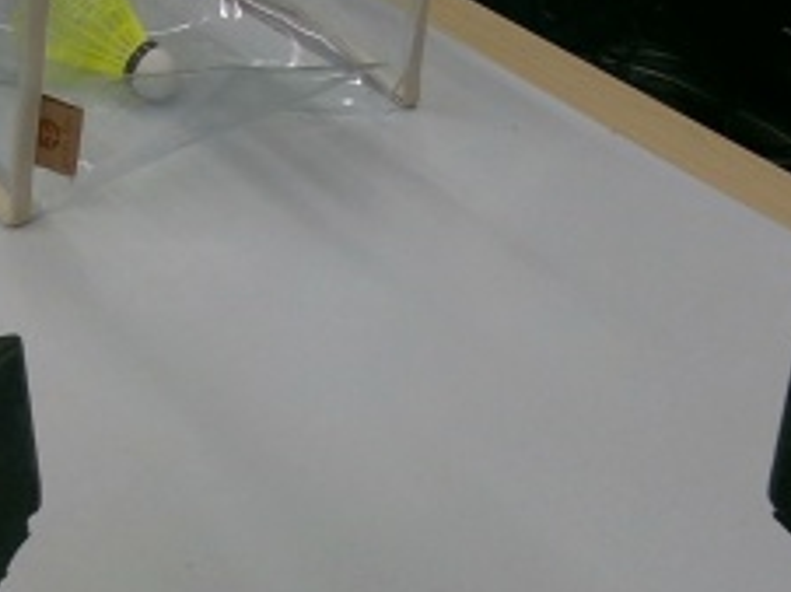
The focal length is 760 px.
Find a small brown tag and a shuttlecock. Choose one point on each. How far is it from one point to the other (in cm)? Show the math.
Small brown tag: at (57, 134), depth: about 31.0 cm
Shuttlecock: at (99, 43), depth: about 39.0 cm
Difference across the image: about 6.7 cm
Depth difference = 39.0 - 31.0 = 8.0 cm
Total distance = sqrt(difference across the image^2 + depth difference^2) = sqrt(6.7^2 + 8.0^2) = 10.4 cm
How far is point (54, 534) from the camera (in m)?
0.234
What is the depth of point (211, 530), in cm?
24.1
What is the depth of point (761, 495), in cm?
27.2
